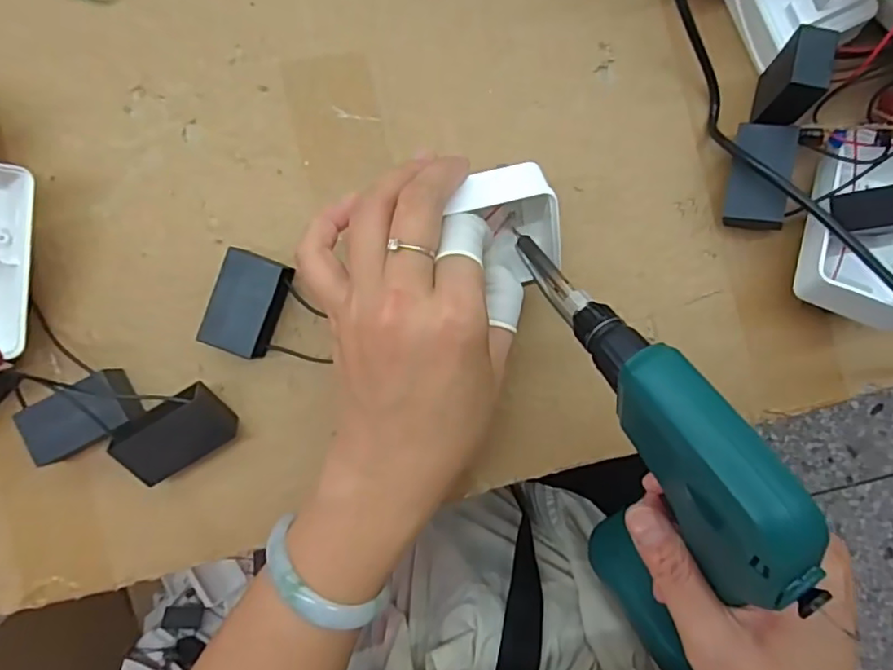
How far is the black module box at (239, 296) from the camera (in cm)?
30.2
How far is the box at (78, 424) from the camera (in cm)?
29.7
